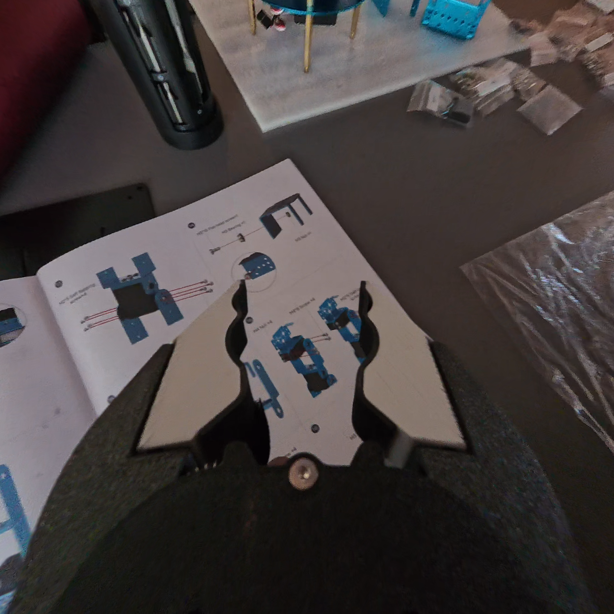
**Question:** How far is the open instruction booklet near (186,265) from me, looking through this camera? No need to be exact.
**Answer:** 190 mm

**Question:** Which object, the spot at pixel (294,221) or the spot at pixel (253,545), has more distance to the camera?
**Answer:** The spot at pixel (294,221)

**Question:** depth check: the spot at pixel (274,462) beyond the spot at pixel (551,37)?
**Answer:** No

